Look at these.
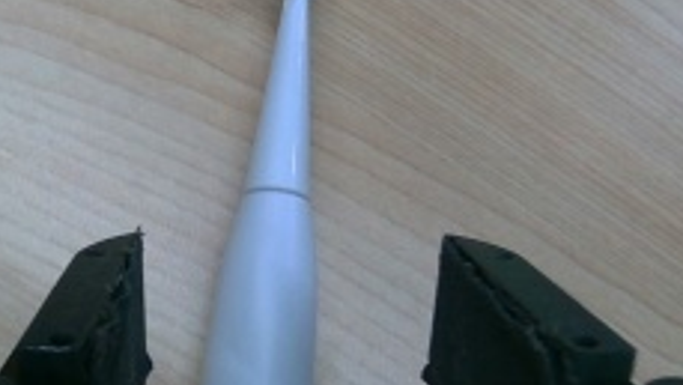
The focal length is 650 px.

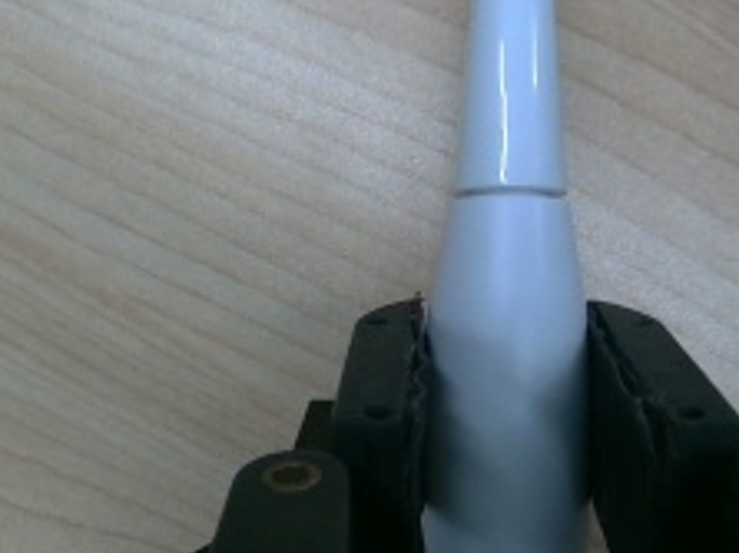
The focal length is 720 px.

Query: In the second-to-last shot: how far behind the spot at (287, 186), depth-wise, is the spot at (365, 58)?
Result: Roughly 3.3 cm.
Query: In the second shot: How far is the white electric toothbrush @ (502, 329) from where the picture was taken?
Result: Roughly 8.5 cm.
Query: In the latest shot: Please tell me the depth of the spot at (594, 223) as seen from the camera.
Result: Roughly 11.6 cm.
